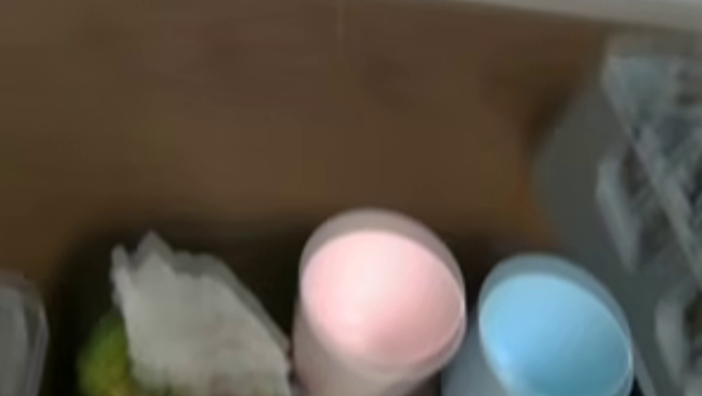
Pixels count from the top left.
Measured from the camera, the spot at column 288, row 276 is 43.7 cm away.
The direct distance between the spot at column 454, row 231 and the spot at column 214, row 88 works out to 18.4 cm.
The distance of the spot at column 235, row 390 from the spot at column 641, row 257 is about 22.9 cm.
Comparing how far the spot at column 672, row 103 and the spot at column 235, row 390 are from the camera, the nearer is the spot at column 235, row 390.
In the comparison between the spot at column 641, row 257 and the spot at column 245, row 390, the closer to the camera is the spot at column 245, row 390.
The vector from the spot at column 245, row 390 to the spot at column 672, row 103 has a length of 33.9 cm.
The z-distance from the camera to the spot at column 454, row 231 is 48.1 cm.
